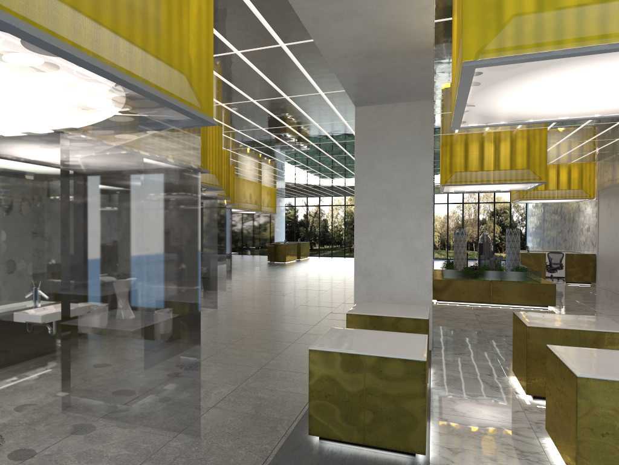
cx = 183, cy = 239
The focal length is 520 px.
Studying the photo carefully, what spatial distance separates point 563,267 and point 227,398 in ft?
87.9

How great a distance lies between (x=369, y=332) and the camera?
23.4 ft

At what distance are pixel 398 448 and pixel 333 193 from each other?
42292 mm

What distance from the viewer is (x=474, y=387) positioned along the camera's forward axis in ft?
27.7

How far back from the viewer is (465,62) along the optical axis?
4928mm

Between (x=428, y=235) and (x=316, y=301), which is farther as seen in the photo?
(x=316, y=301)

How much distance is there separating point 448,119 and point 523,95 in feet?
34.1

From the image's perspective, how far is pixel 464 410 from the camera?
24.2 ft

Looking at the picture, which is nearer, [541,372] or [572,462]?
[572,462]

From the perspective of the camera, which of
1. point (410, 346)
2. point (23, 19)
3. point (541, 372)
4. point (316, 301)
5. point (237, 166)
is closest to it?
point (23, 19)

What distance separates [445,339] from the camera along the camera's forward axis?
12156 millimetres

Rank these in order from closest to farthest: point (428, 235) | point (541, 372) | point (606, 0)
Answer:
point (606, 0)
point (541, 372)
point (428, 235)

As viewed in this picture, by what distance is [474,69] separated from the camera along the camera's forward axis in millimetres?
4998

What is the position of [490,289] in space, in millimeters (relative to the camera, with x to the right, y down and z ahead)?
(10516, 1692, 17717)

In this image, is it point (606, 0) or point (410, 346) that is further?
point (410, 346)

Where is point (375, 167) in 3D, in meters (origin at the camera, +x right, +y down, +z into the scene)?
(4.29, -1.63, 11.54)

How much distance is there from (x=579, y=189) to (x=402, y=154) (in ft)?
65.7

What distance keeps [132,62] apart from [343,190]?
40.4m

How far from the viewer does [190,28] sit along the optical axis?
18.9 feet

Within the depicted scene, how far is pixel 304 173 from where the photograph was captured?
30102mm

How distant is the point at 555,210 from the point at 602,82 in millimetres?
33717

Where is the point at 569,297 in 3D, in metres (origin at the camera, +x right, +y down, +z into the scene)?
(14.96, 2.22, 20.03)

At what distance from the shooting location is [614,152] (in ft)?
71.3
